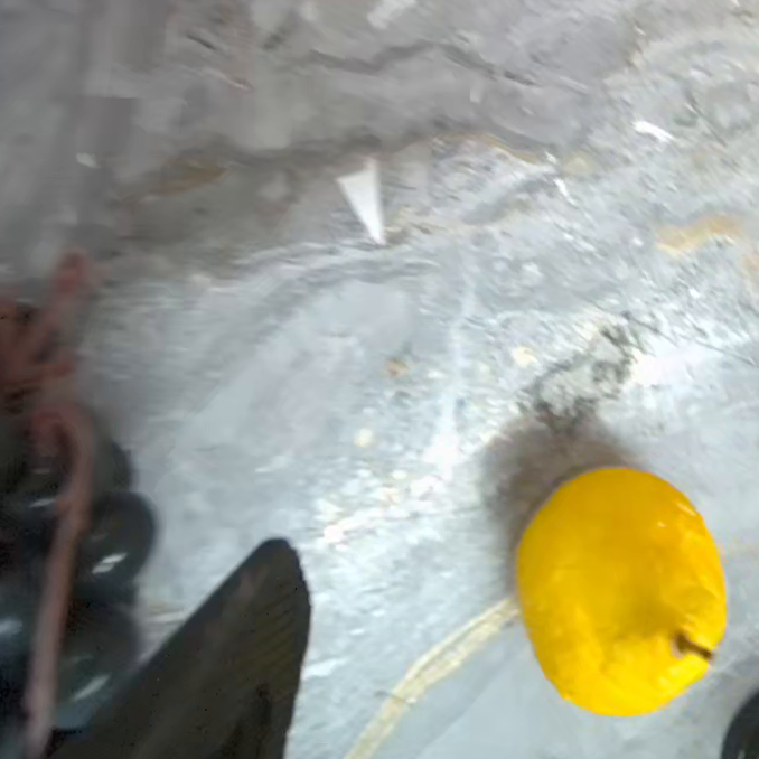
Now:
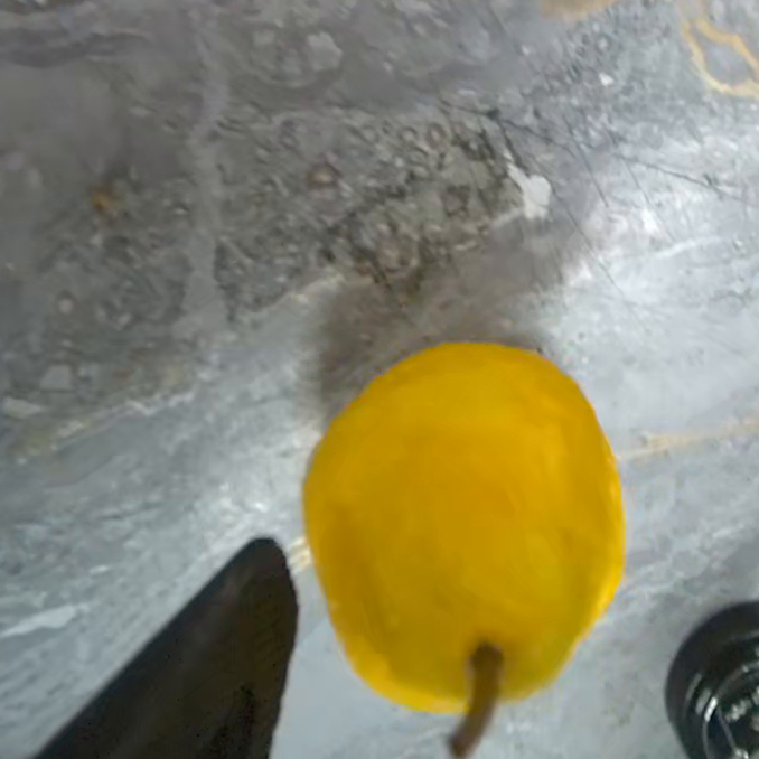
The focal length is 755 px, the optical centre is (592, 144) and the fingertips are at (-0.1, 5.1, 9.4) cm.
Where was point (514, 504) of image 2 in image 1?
[675, 561]
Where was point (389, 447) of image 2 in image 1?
[592, 528]
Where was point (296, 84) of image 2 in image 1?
[514, 294]
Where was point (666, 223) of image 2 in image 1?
[728, 389]
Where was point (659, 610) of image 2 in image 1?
[718, 687]
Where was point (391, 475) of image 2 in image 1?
[598, 543]
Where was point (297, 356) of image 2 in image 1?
[497, 477]
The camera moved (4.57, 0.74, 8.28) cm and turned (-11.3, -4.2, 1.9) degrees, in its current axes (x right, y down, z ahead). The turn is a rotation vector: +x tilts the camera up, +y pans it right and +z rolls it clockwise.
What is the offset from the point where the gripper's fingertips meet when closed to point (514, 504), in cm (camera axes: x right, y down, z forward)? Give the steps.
Match in image 1: (675, 561)
Lens distortion: small
Without the rotation = (675, 561) rotated by (11.3, 4.2, -1.9) degrees = (733, 383)
Parallax in x = 733 - 514 = 219 px
Pixels from centre = 733 - 592 = 141 px
Depth = (focal length · move right - pixels from centre · move ahead) / parallax = (755 · 4.57 - 141 · 8.28) / 219 = (3450.35 - 1167.48) / 219 = 2282.87 / 219 = 10.4 cm
Right of the camera ≈ -1.1 cm
Down from the camera ≈ 4.6 cm
From the fingertips = (right, down, depth) - fingertips = (-1.1, 4.6, 10.4) - (-0.1, 5.1, 9.4) = (-1.0, -0.5, 1.0) cm
Would closing now pinch that exact spot? maybe
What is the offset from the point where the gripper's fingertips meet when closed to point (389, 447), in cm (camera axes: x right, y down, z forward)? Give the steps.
Match in image 1: (592, 528)
Lens distortion: small
Without the rotation = (592, 528) rotated by (11.3, 4.2, -1.9) degrees = (655, 355)
Parallax in x = 655 - 389 = 266 px
Pixels from centre = 655 - 592 = 63 px
Depth = (focal length · move right - pixels from centre · move ahead) / parallax = (755 · 4.57 - 63 · 8.28) / 266 = (3450.35 - 521.64) / 266 = 2928.71 / 266 = 11.0 cm
Right of the camera ≈ -3.0 cm
Down from the camera ≈ 4.1 cm
From the fingertips = (right, down, depth) - fingertips = (-3.0, 4.1, 11.0) - (-0.1, 5.1, 9.4) = (-2.9, -1.0, 1.6) cm
Would closing now pinch that exact spot? no
